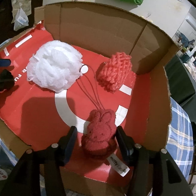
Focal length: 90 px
Relative to the camera, the red plush bunny located at (100,134) sits at a depth of 10.7 centimeters.
Seen from the camera, the point at (143,48) lies at a depth of 16.9 centimeters.
The red plush bunny located at (100,134) and the point at (98,55) are 20.1 centimeters apart.
The point at (75,55) lies at roughly 12.8 centimeters from the camera.
The point at (26,117) is at a depth of 11.4 centimeters.
The camera is separated from the point at (46,141) by 10.6 centimeters.
The camera is separated from the point at (111,26) by 15.9 centimeters.
Looking through the camera, the point at (100,171) is about 10.2 centimeters away.
